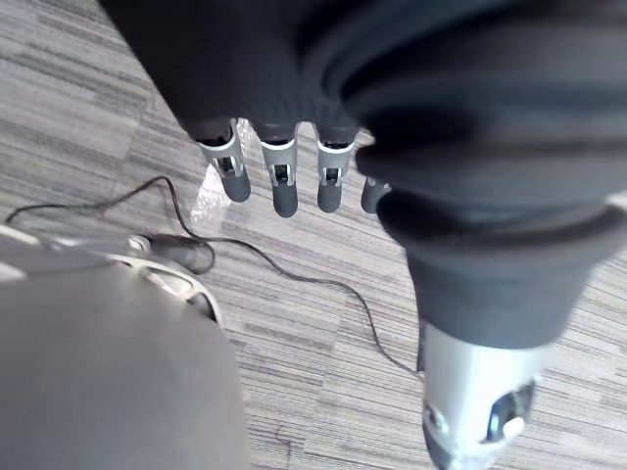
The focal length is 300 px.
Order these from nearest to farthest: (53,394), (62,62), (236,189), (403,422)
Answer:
1. (53,394)
2. (236,189)
3. (62,62)
4. (403,422)

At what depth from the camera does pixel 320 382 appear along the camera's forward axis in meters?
0.593

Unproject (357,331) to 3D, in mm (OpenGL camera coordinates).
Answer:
(74, -176, -605)

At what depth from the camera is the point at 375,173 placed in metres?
0.074

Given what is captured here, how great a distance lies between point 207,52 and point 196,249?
51.2 cm

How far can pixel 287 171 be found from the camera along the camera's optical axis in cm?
16.5

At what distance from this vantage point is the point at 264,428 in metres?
0.574

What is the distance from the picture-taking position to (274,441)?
1.900 feet

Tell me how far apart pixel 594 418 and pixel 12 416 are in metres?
1.064

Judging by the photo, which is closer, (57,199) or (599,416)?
(57,199)

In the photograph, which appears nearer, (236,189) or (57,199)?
(236,189)

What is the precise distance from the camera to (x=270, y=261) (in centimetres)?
56.7

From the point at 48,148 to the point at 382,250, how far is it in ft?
1.984

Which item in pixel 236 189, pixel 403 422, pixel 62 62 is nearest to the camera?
pixel 236 189

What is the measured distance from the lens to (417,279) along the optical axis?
73 millimetres

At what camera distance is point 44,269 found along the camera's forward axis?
0.193 metres

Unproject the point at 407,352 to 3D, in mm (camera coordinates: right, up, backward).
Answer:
(182, -226, -629)

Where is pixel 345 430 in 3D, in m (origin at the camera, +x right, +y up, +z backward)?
(0.050, -0.377, -0.607)

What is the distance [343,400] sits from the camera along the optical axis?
0.604m

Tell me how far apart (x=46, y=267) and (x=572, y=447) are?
1.059m

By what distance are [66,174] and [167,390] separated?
1.659 feet

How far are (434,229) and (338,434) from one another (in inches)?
26.25

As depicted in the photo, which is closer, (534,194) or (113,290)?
(534,194)
